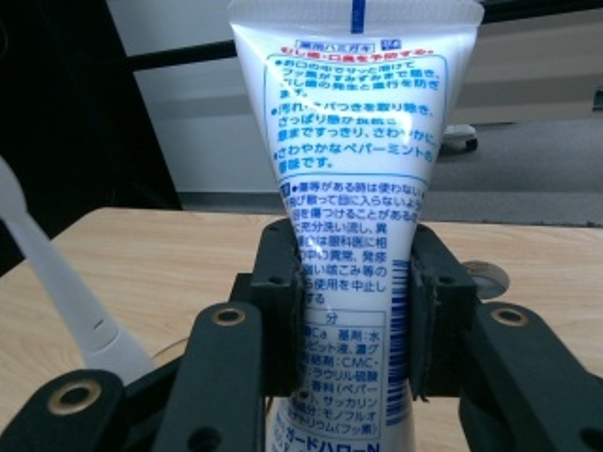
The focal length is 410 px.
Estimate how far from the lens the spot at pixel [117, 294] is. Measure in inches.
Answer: ~17.1 inches
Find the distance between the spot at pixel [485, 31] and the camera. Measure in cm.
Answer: ~107.0 centimetres
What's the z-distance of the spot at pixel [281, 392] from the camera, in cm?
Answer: ~8.2 centimetres
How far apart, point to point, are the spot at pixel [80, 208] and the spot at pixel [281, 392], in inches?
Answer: ~60.9 inches
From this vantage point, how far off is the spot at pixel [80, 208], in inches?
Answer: ~56.1 inches
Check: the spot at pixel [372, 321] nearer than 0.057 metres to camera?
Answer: No
